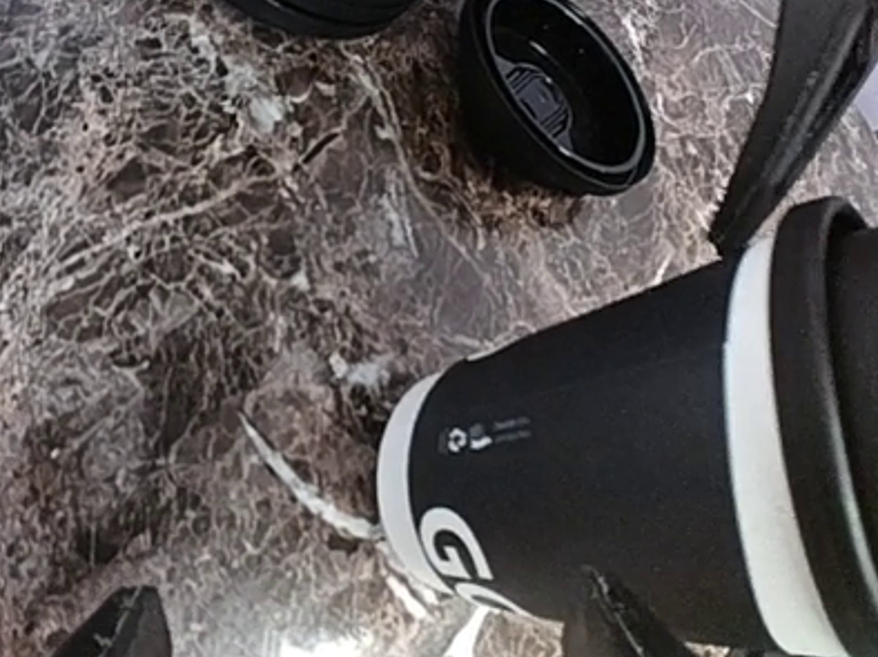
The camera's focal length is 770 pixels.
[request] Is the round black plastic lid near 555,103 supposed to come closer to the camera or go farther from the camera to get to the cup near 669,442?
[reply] Closer.
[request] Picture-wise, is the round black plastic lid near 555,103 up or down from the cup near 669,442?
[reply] Up.
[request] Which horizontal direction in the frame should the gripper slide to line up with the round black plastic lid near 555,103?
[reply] Right.
